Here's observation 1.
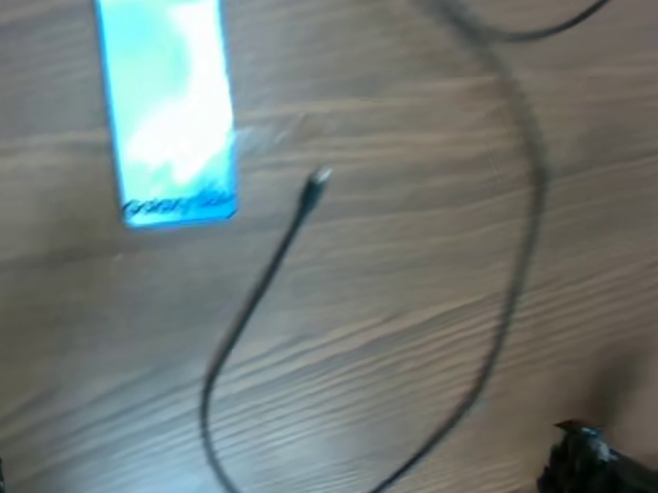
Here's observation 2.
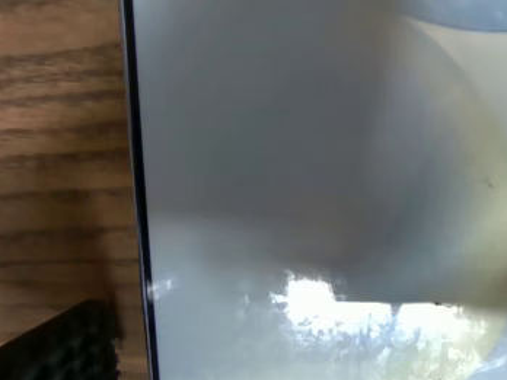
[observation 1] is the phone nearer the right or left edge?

Left.

